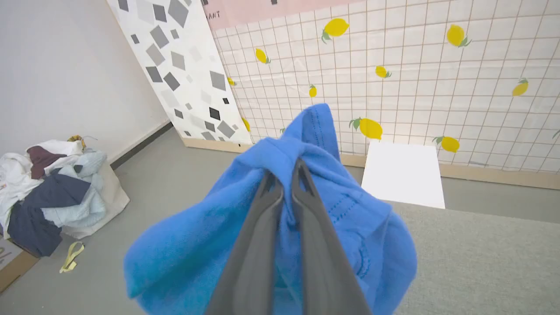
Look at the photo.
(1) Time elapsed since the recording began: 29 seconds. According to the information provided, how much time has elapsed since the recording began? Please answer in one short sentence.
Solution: The elapsed time is 29 seconds.
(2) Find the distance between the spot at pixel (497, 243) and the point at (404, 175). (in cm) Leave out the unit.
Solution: 42.2
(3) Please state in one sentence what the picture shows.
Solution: A gripper holds a piece of blue fabric in front of a wall with a grid and lemon pattern, while a pile of assorted cloth lies on the left.
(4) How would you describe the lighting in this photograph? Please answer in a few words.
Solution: Bright and fairly even.
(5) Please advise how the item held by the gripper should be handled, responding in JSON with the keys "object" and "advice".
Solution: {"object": "blue fabric item", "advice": "Maintain a gentle but secure grip and lower it slowly onto a clear surface so that it does not bunch up or snag."}
